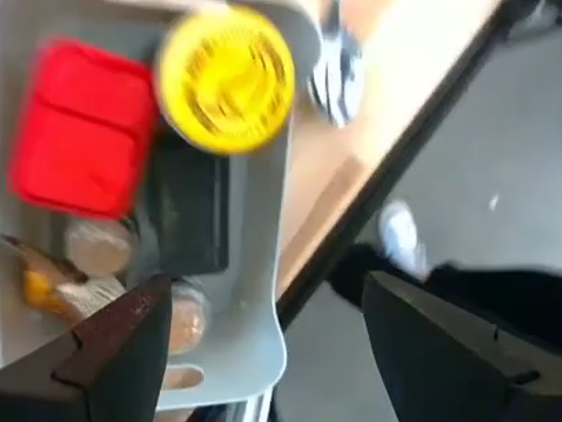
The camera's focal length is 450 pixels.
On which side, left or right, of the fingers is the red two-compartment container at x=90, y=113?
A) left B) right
A) left
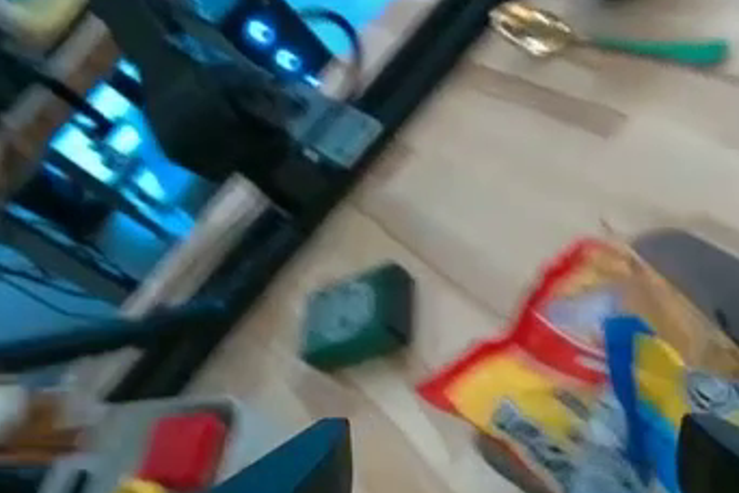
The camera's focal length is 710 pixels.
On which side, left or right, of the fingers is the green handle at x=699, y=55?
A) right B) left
A) right
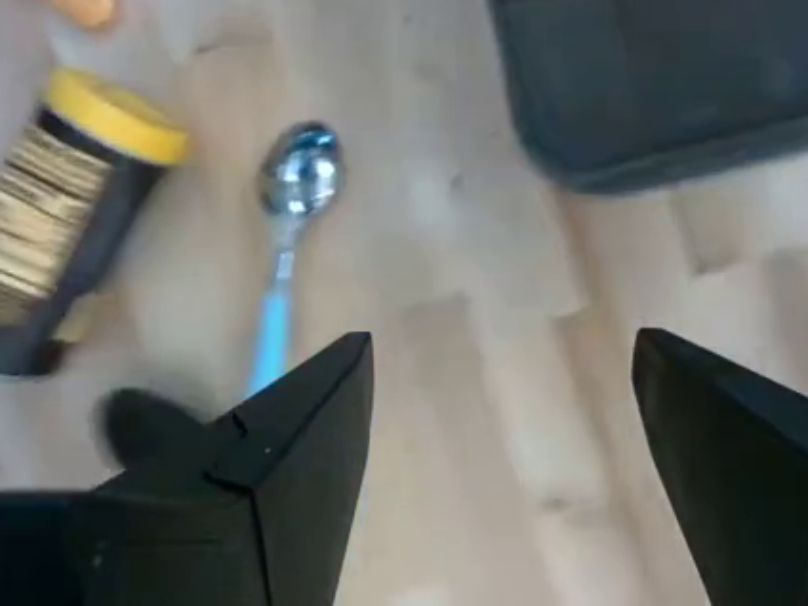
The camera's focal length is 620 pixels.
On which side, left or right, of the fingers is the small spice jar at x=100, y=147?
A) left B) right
A) left
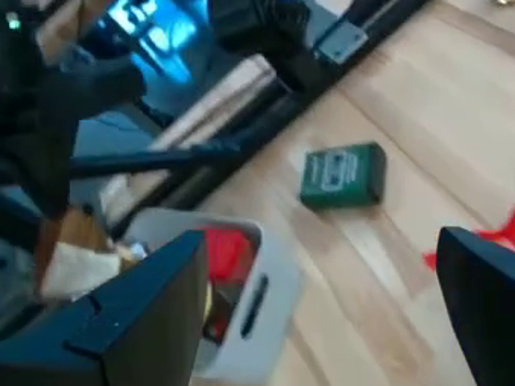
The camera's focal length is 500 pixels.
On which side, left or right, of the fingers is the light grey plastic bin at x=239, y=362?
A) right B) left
B) left
